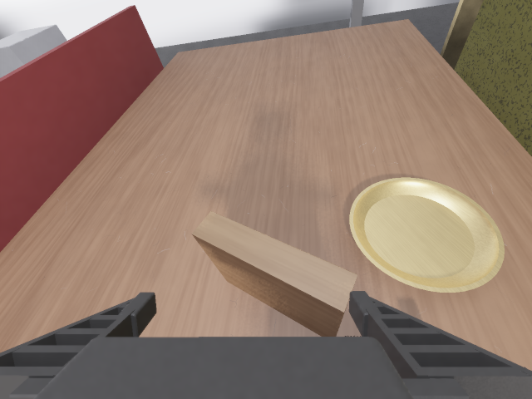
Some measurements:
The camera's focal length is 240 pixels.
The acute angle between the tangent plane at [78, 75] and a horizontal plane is 90°.
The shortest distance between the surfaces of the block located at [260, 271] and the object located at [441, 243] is 5.6 cm.
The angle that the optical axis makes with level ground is 49°.
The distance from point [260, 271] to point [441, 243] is 21.2 cm.
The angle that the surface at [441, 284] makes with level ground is 42°.
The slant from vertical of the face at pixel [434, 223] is 90°.
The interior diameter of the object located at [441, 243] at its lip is 13.6 cm.
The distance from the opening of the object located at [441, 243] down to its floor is 1.3 cm.
